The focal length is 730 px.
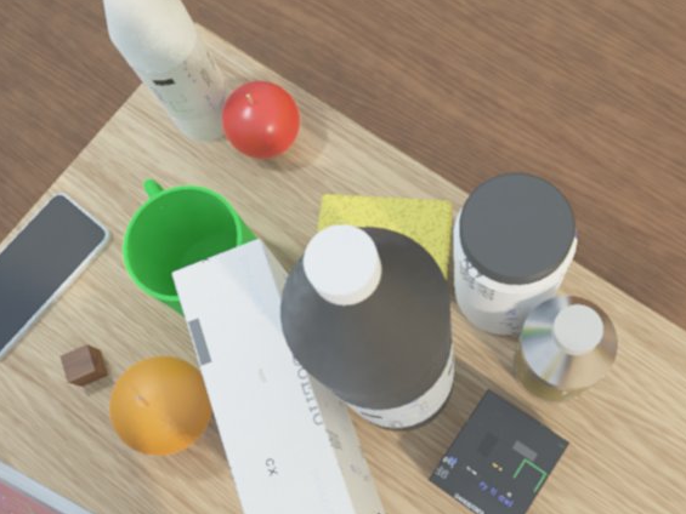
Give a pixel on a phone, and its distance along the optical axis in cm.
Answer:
[27,277], 66.1 cm

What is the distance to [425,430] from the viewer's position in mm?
574

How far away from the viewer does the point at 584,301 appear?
0.491 metres

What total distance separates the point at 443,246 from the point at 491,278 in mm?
125

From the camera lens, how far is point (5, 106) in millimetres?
1814

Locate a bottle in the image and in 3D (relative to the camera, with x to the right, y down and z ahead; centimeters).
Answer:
[563, 349], at (14.1, 5.9, 45.6)

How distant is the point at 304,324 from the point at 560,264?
0.618 feet

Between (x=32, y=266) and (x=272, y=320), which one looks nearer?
(x=272, y=320)

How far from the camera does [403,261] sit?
34.2cm

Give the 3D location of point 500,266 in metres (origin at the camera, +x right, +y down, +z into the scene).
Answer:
(0.098, 0.006, 0.450)

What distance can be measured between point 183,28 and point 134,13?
0.042 metres

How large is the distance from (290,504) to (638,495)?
280mm

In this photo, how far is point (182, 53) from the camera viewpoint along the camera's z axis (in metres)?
0.573

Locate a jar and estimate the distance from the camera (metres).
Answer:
[511, 250], 0.452 metres

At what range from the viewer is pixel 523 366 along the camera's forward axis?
0.511 metres

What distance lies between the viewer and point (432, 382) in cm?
41.7

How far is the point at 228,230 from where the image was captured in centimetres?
64.5

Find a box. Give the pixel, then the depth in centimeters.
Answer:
(499, 462), 53.2 centimeters

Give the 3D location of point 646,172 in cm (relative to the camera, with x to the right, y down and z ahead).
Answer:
(64.1, -17.8, 151.6)
